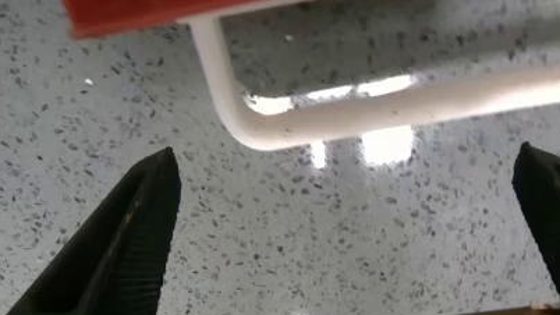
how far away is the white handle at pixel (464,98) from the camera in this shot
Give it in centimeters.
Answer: 14.5 centimeters
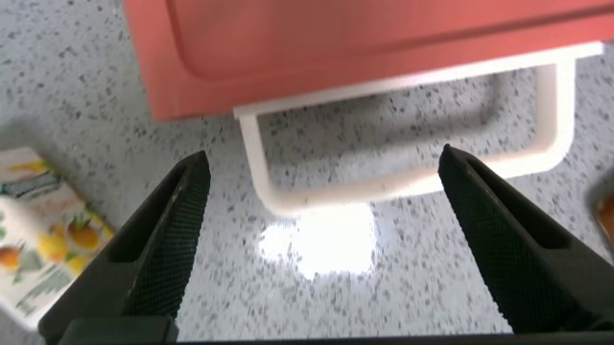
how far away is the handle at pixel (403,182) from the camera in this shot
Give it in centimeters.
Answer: 14.3 centimeters
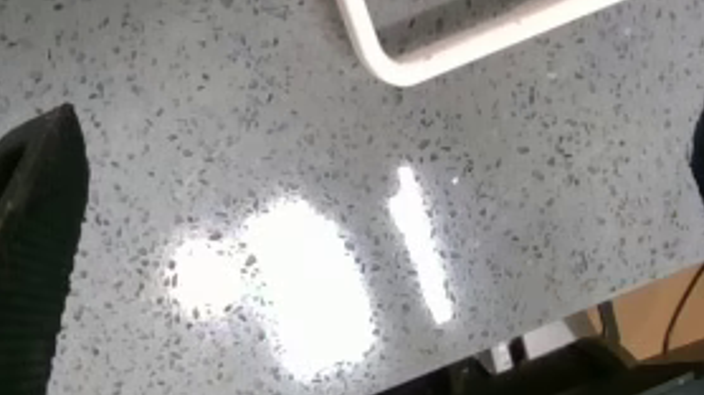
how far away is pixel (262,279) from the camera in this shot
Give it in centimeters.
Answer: 32.6 centimeters
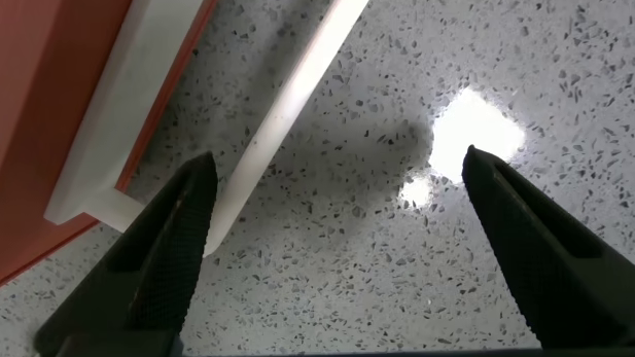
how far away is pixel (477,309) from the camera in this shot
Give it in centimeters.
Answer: 17.8 centimeters
